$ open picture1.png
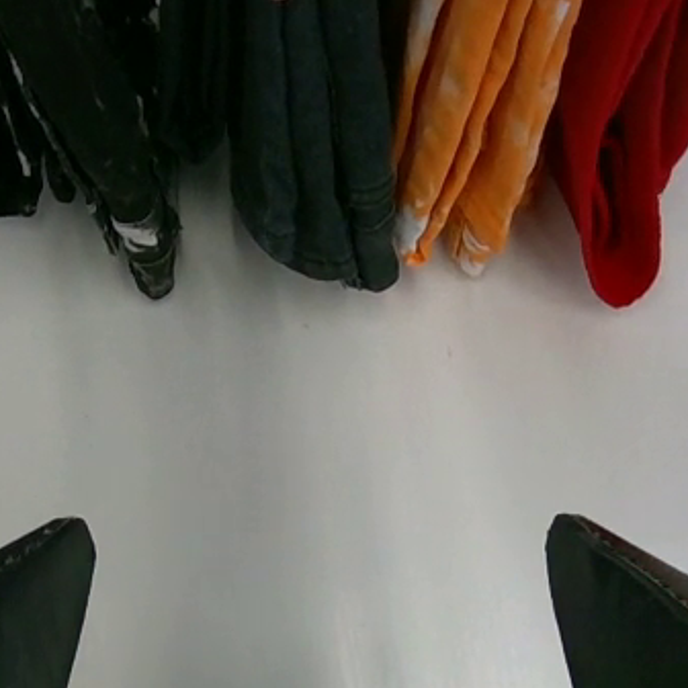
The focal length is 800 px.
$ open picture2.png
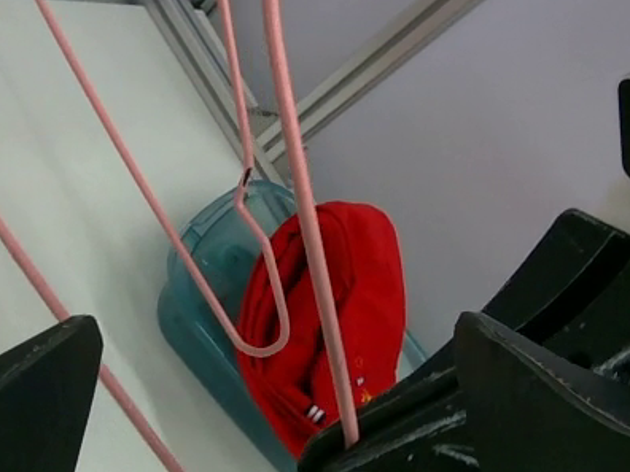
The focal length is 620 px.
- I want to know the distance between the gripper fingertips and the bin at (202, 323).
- 41.7 centimeters
